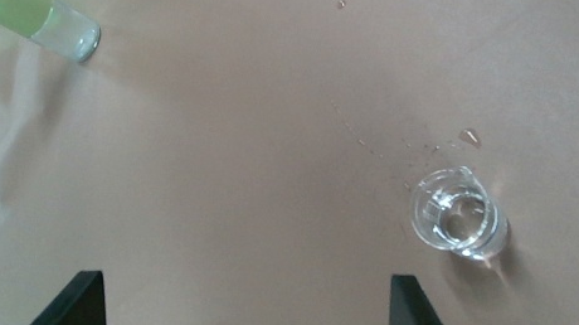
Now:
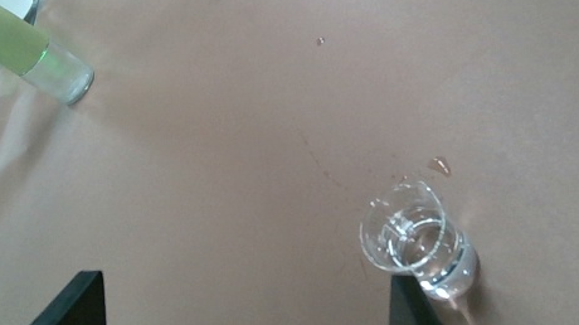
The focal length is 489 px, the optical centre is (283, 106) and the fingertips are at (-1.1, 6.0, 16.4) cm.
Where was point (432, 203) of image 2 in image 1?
[472, 183]
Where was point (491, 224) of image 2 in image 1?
[520, 194]
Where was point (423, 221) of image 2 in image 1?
[460, 193]
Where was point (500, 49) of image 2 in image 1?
[525, 21]
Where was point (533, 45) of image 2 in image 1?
[558, 19]
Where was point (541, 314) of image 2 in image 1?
[566, 273]
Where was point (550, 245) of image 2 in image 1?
[574, 213]
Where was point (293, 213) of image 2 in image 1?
[331, 179]
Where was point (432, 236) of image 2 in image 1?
[468, 206]
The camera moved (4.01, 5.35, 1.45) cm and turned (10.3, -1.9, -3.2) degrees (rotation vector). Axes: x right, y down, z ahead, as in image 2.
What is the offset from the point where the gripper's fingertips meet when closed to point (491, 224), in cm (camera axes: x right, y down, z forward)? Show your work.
Same point in image 1: (520, 194)
Lens distortion: small
Corrected for the turn = (520, 194) rotated by (-10.3, 1.9, 3.2) degrees = (546, 306)
Shift in y = 306 − 224 = 82 px
Pixels from centre = 306 − 106 = 200 px
Depth = (focal length × move down − pixels from centre × move ahead) / shift = (489 × 5.35 − 200 × 1.45) / 82 = (2616.15 − 290) / 82 = 2326.15 / 82 = 28.4 cm
Right of the camera = (x − centre x) × depth / focal length = (491 − 283) × 28.4 / 489 = 12.1 cm
Down from the camera = (y − centre y) × depth / focal length = (224 − 106) × 28.4 / 489 = 6.9 cm
From the fingertips = (right, down, depth) − fingertips = (12.1, 6.9, 28.4) − (-1.1, 6.0, 16.4) = (13.2, 0.9, 12.0) cm
Between the fingers? no
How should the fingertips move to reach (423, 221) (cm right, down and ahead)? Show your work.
Same point in image 1: (460, 193)
Lens distortion: small
Corrected for the turn = (460, 193) rotated by (-10.3, 1.9, 3.2) degrees = (480, 301)
Shift in y = 301 − 221 = 80 px
Pixels from centre = 301 − 106 = 195 px
Depth = (focal length × move down − pixels from centre × move ahead) / shift = (489 × 5.35 − 195 × 1.45) / 80 = (2616.15 − 282.75) / 80 = 2333.4 / 80 = 29.2 cm
Right of the camera = (x − centre x) × depth / focal length = (423 − 283) × 29.2 / 489 = 8.4 cm
Down from the camera = (y − centre y) × depth / focal length = (221 − 106) × 29.2 / 489 = 6.9 cm
From the fingertips = (right, down, depth) − fingertips = (8.4, 6.9, 29.2) − (-1.1, 6.0, 16.4) = (9.5, 0.9, 12.8) cm
Between the fingers? no
